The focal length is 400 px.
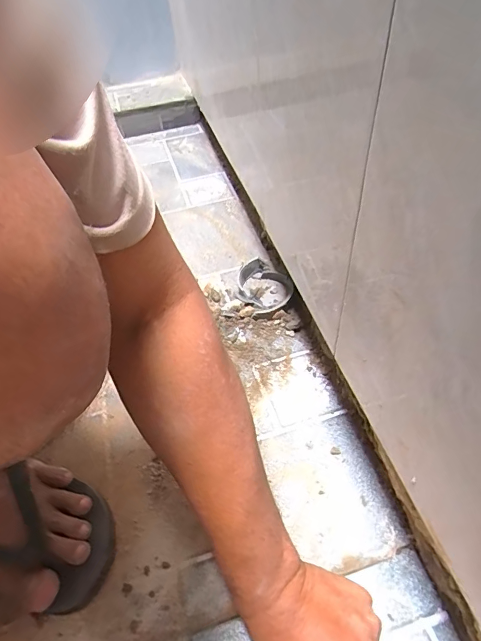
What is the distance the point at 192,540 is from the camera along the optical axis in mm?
410

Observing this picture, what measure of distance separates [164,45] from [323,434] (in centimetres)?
102.5

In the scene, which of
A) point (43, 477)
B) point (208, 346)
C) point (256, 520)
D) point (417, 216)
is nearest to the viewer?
point (417, 216)

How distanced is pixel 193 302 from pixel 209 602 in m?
0.30

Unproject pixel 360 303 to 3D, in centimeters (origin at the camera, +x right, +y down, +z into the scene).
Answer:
(10.1, -1.5, 33.2)

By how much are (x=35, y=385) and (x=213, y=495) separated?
0.669ft

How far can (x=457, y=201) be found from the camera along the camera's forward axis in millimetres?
176

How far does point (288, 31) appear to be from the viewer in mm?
342

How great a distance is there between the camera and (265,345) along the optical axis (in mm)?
564

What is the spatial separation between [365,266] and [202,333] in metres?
0.14

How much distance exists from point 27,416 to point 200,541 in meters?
0.34

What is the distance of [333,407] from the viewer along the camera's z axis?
19.47 inches

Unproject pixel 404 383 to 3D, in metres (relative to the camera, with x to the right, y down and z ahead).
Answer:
(0.121, 0.047, 0.293)

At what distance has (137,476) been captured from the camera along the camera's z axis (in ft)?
1.49

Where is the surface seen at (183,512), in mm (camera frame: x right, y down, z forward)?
(-62, 207, 427)

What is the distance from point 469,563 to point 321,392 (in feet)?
0.83

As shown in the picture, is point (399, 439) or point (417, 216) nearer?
point (417, 216)

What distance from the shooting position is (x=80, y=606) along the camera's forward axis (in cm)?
37.3

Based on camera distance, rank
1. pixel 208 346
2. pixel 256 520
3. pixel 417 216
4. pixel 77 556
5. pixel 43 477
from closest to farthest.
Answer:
pixel 417 216
pixel 208 346
pixel 256 520
pixel 77 556
pixel 43 477

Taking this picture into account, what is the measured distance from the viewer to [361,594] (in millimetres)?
322

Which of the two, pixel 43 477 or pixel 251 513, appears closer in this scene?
pixel 251 513

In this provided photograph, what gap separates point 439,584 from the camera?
1.209ft

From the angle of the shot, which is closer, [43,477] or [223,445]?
[223,445]
